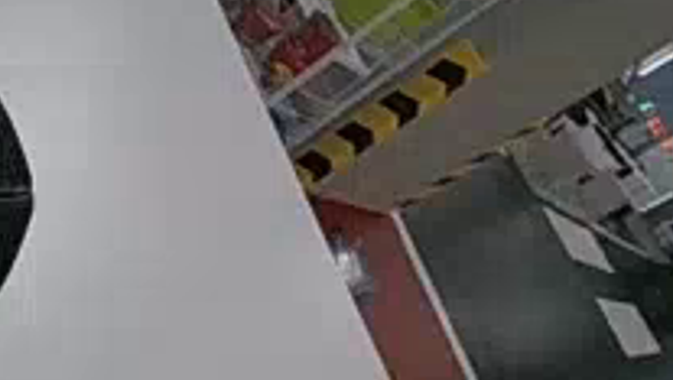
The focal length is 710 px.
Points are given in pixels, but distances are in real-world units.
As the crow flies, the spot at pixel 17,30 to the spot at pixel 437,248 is 11.1ft.
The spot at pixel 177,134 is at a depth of 1.8ft.
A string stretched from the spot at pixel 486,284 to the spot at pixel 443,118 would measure 5.8ft.
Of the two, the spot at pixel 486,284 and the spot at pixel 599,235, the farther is the spot at pixel 599,235.
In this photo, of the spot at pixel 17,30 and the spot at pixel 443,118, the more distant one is the spot at pixel 443,118.
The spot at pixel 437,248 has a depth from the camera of 12.3ft.
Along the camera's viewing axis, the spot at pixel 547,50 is 8.1ft out.
